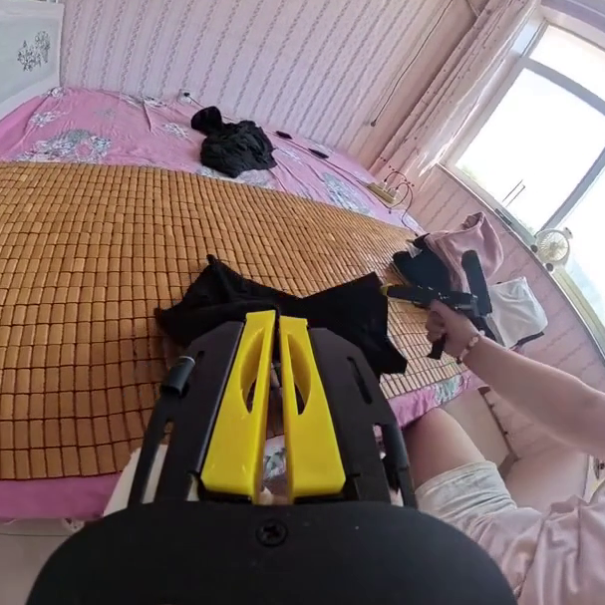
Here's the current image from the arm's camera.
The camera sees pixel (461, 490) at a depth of 15.5 inches.
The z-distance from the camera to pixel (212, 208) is 30.8 inches.
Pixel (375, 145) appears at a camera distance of 91.8 inches.
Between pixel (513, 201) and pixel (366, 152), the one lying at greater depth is pixel (366, 152).
